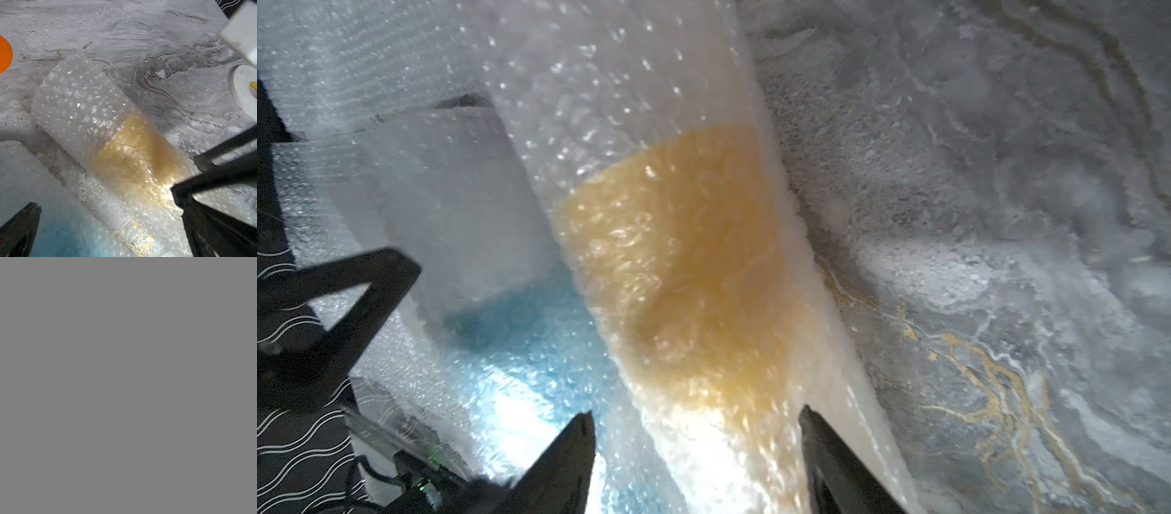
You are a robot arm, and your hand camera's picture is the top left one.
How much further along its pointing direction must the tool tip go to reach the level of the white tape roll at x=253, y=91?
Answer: 28.8 centimetres
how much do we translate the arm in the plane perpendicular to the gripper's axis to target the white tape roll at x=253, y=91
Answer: Right by 32.8 centimetres / up by 0.1 centimetres
